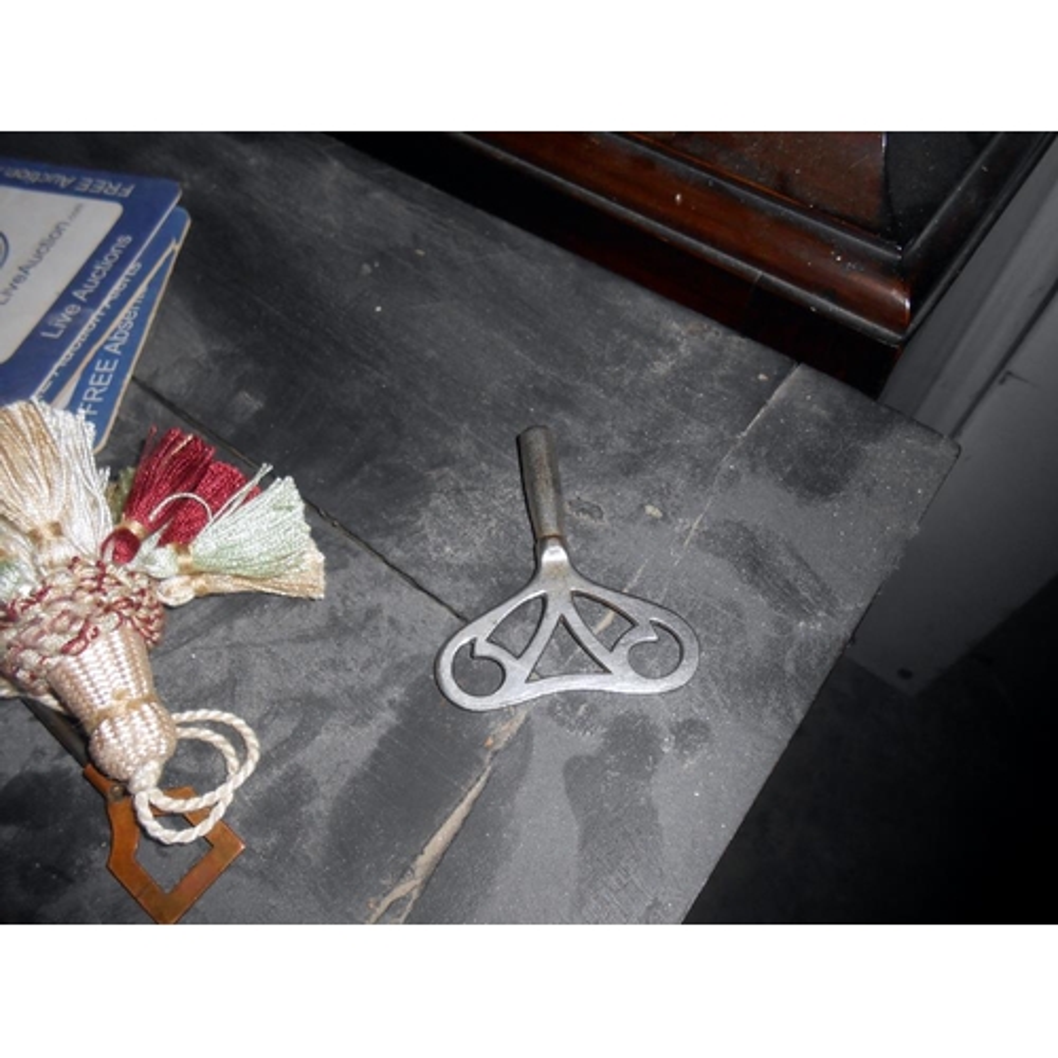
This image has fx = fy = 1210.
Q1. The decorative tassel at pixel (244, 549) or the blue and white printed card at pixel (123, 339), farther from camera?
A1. the blue and white printed card

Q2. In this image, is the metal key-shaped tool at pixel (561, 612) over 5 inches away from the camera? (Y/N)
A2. Y

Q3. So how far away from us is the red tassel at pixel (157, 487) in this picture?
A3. 12.2 inches

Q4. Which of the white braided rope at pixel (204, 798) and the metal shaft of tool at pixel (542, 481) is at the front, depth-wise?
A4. the white braided rope

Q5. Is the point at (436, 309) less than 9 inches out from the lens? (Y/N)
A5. N

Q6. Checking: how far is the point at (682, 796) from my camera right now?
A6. 11.8 inches

